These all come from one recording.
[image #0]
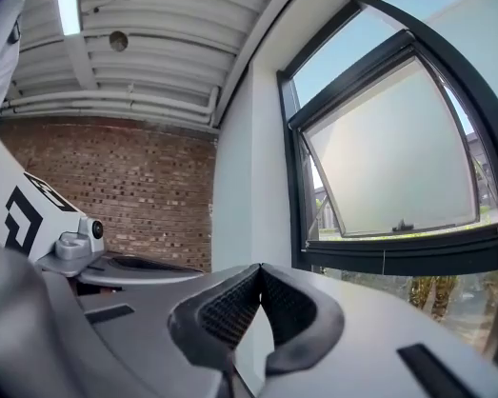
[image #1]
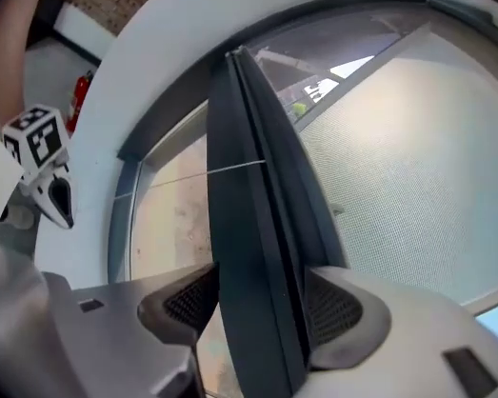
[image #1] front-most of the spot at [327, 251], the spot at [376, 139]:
The spot at [327, 251]
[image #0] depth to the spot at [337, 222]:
85.9 centimeters
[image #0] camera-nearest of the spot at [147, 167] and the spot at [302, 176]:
The spot at [302, 176]
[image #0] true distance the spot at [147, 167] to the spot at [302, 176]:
165.5 centimeters
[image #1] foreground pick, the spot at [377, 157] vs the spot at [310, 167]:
The spot at [310, 167]
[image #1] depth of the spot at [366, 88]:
33.0 centimeters
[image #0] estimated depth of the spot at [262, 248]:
66.8 centimeters
